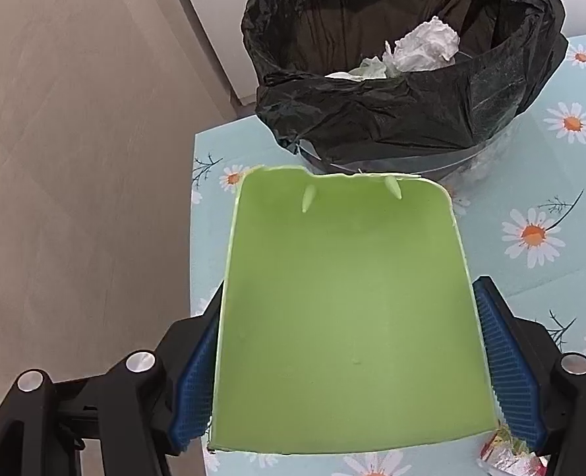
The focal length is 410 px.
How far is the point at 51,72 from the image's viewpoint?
512 millimetres

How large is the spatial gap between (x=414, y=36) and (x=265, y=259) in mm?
321

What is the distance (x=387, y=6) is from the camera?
1.276ft

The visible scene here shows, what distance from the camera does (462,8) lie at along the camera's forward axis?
0.338m

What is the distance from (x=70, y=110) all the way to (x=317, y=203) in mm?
602

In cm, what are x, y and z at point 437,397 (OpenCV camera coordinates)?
(3.4, 4.1, 9.2)

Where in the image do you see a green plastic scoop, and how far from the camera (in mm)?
(351, 312), 106 mm

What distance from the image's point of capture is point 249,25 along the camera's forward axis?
0.947 ft

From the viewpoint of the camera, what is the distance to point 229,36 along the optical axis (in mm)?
1339

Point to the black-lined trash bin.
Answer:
(404, 68)

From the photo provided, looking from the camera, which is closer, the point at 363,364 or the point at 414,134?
the point at 363,364

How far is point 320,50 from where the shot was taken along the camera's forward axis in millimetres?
404

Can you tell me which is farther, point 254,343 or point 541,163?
point 541,163

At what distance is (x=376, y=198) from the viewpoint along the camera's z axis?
0.386ft

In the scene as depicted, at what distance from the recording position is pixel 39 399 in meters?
0.069

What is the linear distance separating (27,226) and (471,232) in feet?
1.687

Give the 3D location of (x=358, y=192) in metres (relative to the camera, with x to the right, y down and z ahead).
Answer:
(0.019, -0.013, 0.118)

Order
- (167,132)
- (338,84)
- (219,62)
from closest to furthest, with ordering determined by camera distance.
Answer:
(338,84) < (167,132) < (219,62)

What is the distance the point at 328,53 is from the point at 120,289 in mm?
474
